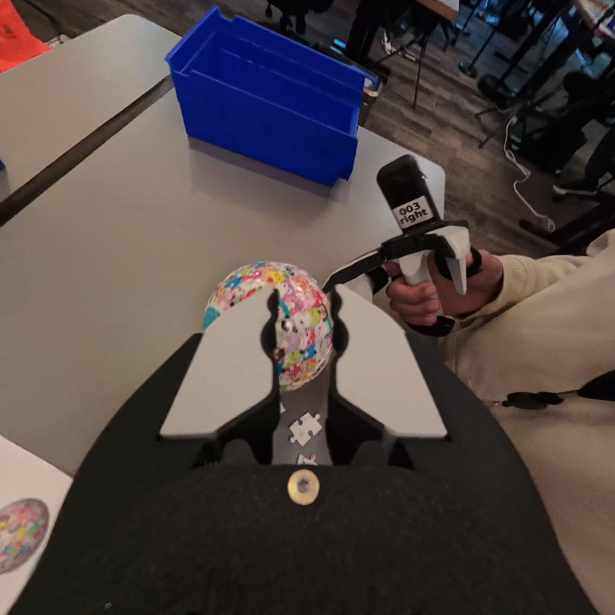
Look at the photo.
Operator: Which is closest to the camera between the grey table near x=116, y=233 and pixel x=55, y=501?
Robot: pixel x=55, y=501
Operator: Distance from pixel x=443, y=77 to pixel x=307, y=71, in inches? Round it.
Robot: 127 in
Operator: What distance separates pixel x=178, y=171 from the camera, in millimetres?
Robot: 398 mm
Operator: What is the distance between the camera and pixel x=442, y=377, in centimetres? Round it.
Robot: 8 cm
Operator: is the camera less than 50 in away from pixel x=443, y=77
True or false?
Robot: false
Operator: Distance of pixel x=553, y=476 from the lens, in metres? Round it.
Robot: 0.22 m
